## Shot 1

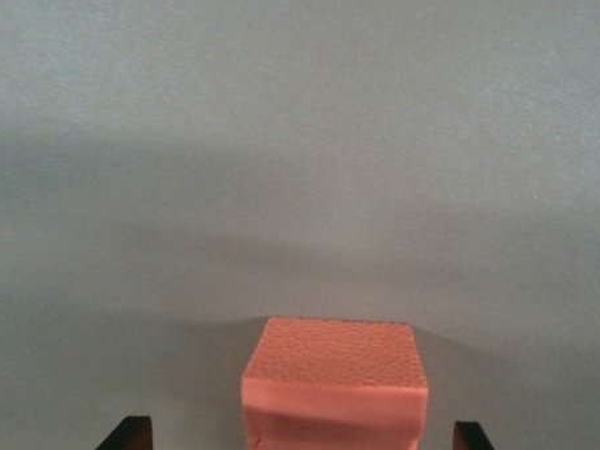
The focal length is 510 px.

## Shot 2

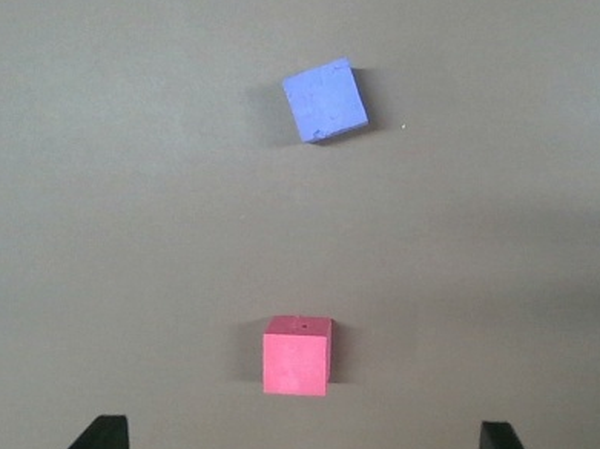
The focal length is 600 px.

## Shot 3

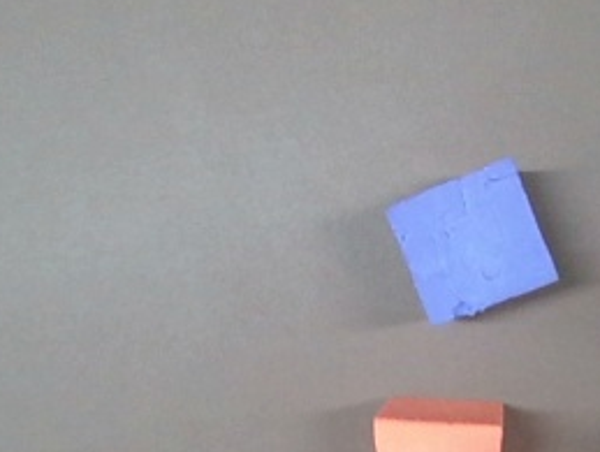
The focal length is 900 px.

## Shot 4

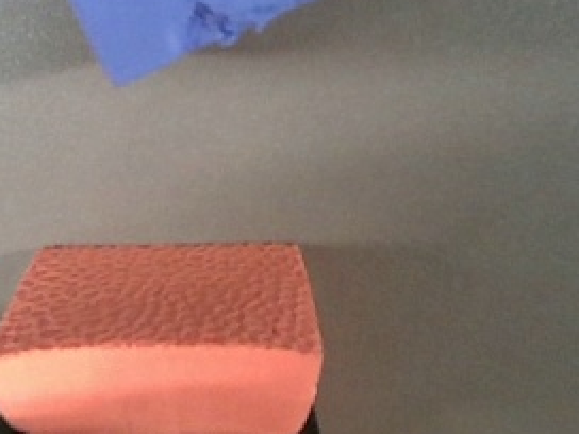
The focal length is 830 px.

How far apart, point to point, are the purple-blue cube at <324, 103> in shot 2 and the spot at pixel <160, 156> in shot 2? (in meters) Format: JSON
{"answer_m": 0.186}
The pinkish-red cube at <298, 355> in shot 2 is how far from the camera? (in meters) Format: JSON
{"answer_m": 0.555}
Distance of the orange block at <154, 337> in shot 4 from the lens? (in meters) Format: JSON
{"answer_m": 0.137}
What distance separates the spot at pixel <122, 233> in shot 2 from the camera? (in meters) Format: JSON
{"answer_m": 0.620}
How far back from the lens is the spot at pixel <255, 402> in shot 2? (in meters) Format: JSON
{"answer_m": 0.626}
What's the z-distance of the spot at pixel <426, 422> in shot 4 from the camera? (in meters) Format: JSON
{"answer_m": 0.210}
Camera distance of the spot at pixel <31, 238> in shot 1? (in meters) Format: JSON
{"answer_m": 0.219}
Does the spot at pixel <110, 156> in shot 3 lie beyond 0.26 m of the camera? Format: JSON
{"answer": true}
